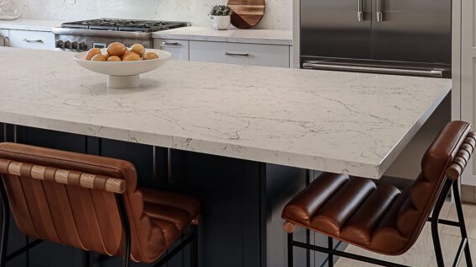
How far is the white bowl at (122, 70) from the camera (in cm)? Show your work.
Edges: (76, 62), (170, 56)
Actual size ~ 34.2 cm
Size in pixels = sqrt((170 - 76)**2 + (62 - 56)**2) = 94 px
Focal length ~ 690 px
Distance from the camera = focal length * actual size / size in pixels = 690 * 34.2 / 94 = 251.0 cm
